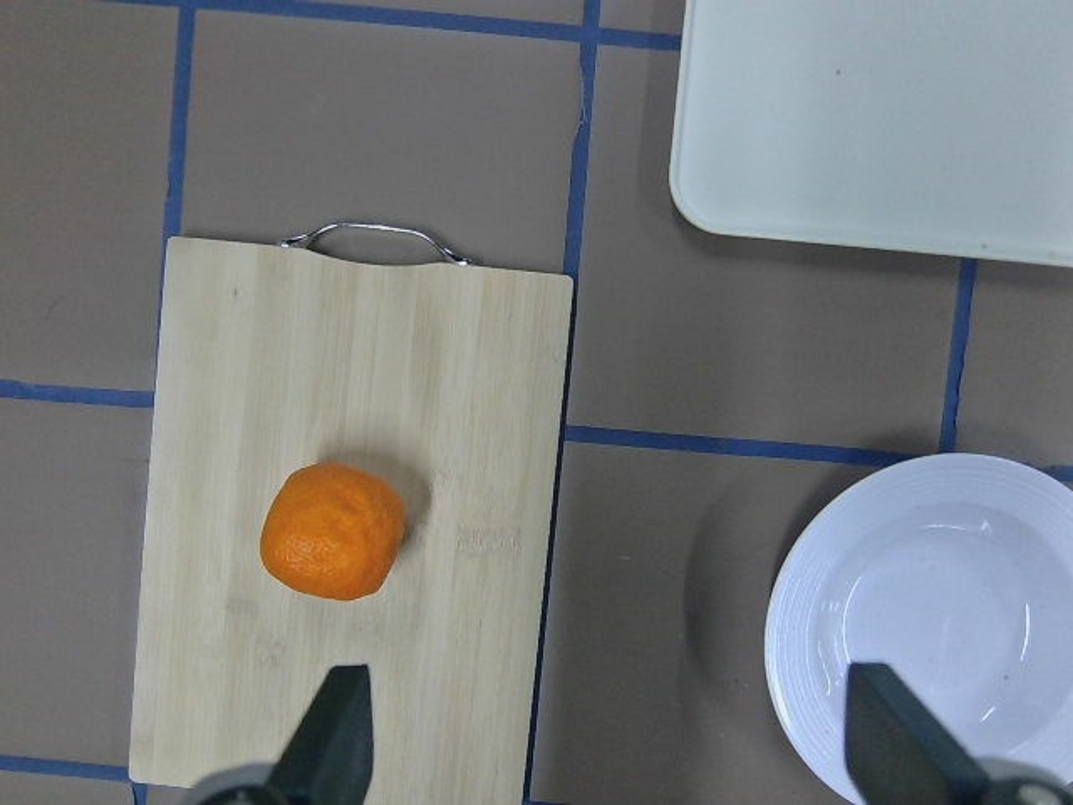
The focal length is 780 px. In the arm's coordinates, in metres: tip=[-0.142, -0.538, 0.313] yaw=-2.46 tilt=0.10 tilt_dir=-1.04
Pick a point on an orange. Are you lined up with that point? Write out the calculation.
Orange: pixel (332, 532)
Spot straight below the gripper: (557, 493)
Error right in the picture ≈ -0.120 m
Error up in the picture ≈ -0.010 m
Picture right, in the arm's axes = (cos(yaw), sin(yaw)) = (cos(-2.46), sin(-2.46)) = (-0.777, -0.630)
Picture up, in the arm's axes = (-sin(yaw), cos(yaw)) = (0.630, -0.777)
Move = error right × picture right + error up × picture up = -0.120 × (-0.777, -0.630) + (-0.010) × (0.630, -0.777) = (0.087, 0.083) m
Target = tip + move = (-0.142, -0.538) + (0.087, 0.083) = (-0.055, -0.455) m
Distance to move = √(0.087² + 0.083²) = 0.120 m
Lined up (within 0.02 m)? 0.120 ≥ 0.02, so no
